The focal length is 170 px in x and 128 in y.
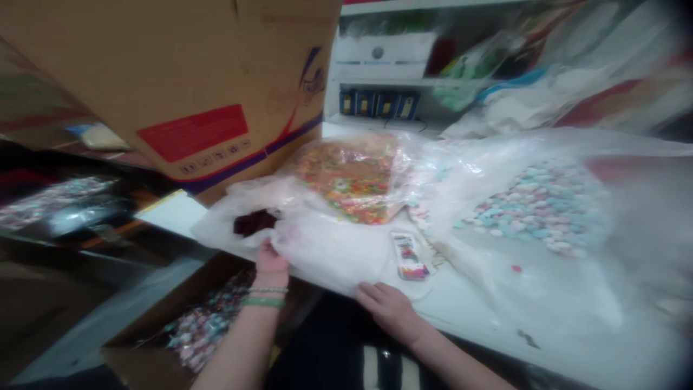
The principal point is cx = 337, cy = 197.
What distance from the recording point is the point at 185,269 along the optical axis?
1073mm

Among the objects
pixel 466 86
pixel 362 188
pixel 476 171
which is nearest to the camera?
pixel 476 171

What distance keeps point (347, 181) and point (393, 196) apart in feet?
0.68

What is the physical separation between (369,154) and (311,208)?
38.4cm

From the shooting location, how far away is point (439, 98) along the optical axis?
0.86 m

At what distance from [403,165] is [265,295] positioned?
23.92 inches

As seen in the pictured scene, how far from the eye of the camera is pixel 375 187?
0.64 metres

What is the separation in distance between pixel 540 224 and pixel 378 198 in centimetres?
48.1

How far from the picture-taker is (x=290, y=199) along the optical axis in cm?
51.2

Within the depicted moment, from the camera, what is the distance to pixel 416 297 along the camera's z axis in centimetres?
36.3

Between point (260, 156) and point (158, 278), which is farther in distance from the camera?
point (158, 278)

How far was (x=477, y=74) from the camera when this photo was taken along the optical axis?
2.473 ft

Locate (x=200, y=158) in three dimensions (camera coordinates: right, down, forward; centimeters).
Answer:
(-31.8, -11.9, 40.0)

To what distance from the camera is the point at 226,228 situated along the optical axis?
458 mm

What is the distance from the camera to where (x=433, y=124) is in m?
1.19

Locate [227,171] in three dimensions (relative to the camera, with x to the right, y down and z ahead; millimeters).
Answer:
(-312, -98, 493)

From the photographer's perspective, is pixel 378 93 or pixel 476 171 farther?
pixel 378 93

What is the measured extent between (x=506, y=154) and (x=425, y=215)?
0.994 feet

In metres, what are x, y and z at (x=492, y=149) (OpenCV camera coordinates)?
(0.466, -0.189, 0.513)

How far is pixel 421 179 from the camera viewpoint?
549 mm

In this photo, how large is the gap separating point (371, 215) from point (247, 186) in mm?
401

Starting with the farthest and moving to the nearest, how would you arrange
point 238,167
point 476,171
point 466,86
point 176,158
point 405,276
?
1. point 466,86
2. point 238,167
3. point 476,171
4. point 405,276
5. point 176,158
